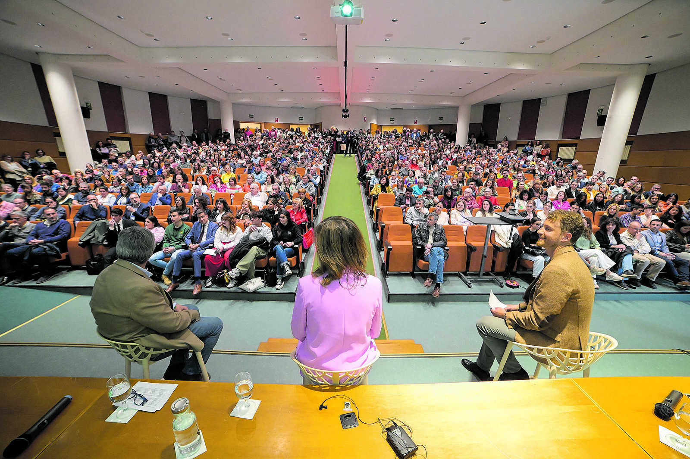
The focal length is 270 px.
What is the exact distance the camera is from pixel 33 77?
29.5 feet

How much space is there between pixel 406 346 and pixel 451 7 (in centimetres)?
697

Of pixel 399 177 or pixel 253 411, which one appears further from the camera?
pixel 399 177

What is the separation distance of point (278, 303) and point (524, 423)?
2820 mm

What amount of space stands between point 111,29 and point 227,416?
1011 centimetres

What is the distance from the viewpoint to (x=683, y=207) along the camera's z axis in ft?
17.3

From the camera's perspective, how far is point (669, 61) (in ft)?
26.5

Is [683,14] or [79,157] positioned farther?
[79,157]

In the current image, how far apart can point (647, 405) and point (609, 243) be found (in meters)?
4.08

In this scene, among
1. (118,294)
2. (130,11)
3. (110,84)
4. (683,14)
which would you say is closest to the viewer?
(118,294)

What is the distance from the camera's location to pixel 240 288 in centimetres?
345

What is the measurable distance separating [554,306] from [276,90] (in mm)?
16396

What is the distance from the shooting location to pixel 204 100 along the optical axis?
16625 millimetres

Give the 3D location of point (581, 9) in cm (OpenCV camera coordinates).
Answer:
(494, -461, 572)

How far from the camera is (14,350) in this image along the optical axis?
7.92 feet

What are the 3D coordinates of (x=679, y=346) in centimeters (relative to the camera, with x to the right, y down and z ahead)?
(326, 114, 266)

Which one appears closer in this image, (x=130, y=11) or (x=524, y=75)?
(x=130, y=11)

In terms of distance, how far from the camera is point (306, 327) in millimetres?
1252

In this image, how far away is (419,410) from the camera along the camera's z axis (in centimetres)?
106

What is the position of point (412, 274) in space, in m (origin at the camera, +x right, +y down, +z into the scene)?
(0.97, 0.64, 3.92)

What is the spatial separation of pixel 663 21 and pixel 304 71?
10020 mm

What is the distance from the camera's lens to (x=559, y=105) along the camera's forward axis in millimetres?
13477

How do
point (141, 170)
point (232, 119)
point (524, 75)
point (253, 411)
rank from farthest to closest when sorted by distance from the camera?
1. point (232, 119)
2. point (524, 75)
3. point (141, 170)
4. point (253, 411)
